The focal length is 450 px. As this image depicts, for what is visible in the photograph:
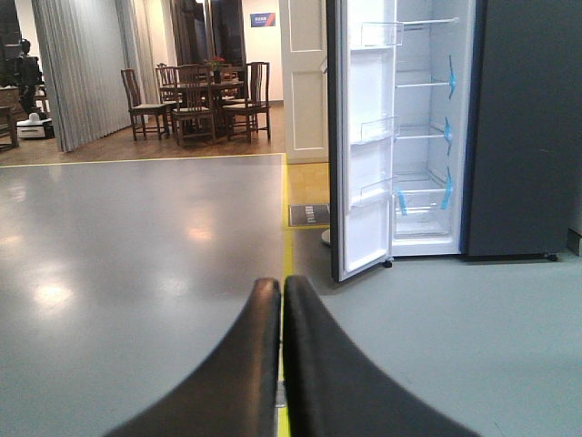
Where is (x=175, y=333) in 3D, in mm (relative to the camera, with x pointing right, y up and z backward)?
(-406, -529, -1753)

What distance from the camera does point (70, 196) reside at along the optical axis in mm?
3833

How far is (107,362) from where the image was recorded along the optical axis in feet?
5.26

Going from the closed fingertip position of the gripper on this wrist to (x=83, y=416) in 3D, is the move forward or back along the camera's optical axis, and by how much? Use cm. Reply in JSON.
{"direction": "forward", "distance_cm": 123.8}

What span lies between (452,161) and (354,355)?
7.491 feet

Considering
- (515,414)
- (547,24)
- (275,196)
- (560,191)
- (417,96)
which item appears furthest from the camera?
(275,196)

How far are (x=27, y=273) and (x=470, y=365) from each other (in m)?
2.14

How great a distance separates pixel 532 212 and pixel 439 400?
1.16 meters

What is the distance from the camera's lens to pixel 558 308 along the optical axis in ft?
5.86

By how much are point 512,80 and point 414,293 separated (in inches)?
39.55

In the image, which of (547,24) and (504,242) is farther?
(504,242)

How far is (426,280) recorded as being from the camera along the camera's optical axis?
2052 millimetres

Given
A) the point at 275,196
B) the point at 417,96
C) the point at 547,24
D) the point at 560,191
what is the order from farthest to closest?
the point at 275,196 → the point at 417,96 → the point at 560,191 → the point at 547,24

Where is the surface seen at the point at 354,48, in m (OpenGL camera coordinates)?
(0.278, 0.561, -1.705)

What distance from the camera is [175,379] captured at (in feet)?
4.92

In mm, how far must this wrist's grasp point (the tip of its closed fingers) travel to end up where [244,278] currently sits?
2085

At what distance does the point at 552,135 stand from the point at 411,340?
1.13 meters

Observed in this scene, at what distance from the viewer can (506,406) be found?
1.31 metres

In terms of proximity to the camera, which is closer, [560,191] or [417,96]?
[560,191]

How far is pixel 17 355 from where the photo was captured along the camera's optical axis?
1.68m

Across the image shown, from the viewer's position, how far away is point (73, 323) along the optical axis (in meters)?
1.86

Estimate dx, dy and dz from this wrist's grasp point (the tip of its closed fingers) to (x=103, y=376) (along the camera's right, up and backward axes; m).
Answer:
(-0.599, -0.574, -1.410)

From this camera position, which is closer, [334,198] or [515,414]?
[515,414]

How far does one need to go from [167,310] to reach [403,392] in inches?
77.54

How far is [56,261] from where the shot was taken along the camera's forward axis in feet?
8.20

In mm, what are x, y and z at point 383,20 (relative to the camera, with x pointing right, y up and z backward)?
(404, 697, -1784)

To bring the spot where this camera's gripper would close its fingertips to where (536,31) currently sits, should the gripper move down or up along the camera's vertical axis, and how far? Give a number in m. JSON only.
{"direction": "up", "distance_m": 0.718}
